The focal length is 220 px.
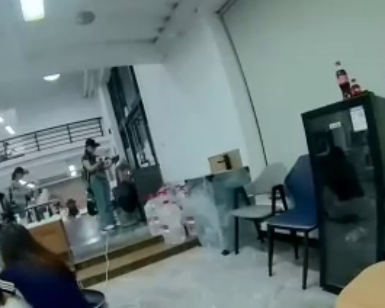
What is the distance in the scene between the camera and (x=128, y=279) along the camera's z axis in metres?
1.79

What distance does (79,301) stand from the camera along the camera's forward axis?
872mm

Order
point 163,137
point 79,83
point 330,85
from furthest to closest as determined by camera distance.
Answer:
point 79,83, point 163,137, point 330,85

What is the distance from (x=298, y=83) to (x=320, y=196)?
1.19 m

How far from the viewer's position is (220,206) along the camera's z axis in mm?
2041

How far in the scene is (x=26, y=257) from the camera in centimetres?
85.7

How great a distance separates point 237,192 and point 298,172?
64.2 centimetres

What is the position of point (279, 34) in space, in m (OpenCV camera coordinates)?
(0.798, -1.122, 1.999)

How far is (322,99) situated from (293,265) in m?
1.35

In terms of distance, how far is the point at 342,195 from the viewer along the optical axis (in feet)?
3.36

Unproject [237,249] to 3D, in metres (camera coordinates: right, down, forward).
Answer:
(0.458, 0.891, 1.975)

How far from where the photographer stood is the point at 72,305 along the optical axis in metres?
0.82

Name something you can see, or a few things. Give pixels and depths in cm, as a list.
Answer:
- black cabinet (352, 190): 97.8 cm

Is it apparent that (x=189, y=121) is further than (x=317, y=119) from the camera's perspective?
Yes

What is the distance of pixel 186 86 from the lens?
3055mm

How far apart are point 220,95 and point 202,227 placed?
147.0cm

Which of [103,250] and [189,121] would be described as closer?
[103,250]

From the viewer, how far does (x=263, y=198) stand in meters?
2.34
